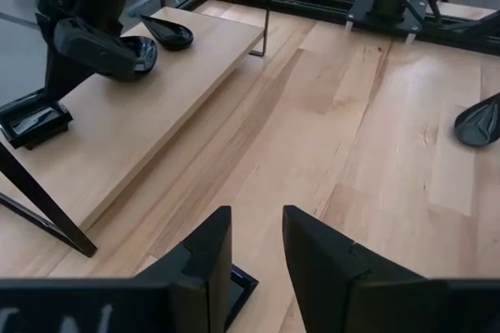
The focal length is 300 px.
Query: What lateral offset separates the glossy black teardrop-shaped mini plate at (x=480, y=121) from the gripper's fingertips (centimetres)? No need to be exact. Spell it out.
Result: right thirty centimetres
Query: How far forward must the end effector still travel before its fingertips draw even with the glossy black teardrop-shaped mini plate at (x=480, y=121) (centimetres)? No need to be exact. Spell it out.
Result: twenty-seven centimetres
